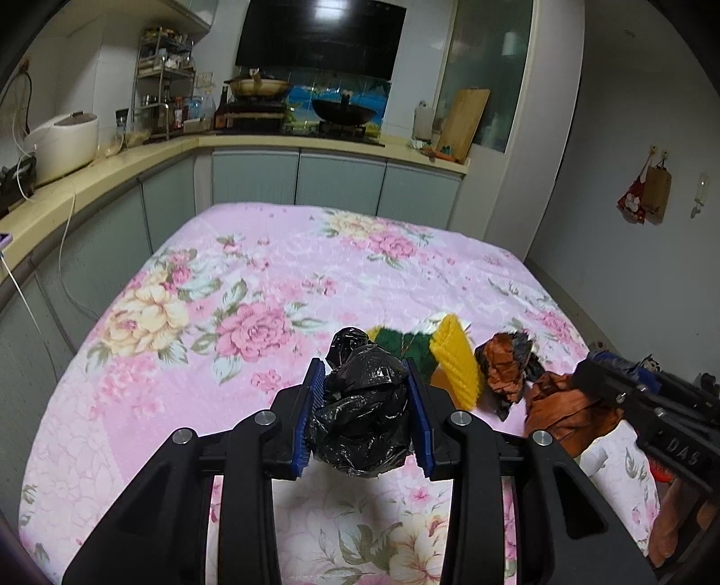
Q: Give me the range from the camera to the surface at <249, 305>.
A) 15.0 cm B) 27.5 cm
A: B)
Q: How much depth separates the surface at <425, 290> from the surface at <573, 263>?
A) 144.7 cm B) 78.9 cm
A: A)
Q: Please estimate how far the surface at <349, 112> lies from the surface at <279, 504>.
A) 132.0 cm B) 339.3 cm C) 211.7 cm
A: A)
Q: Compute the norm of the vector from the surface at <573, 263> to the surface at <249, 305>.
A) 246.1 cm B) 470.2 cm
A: A)
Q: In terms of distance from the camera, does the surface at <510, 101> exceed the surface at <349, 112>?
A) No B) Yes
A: A)
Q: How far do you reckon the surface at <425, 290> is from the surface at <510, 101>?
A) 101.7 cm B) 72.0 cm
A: A)
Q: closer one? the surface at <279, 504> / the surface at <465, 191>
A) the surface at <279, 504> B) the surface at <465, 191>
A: A)
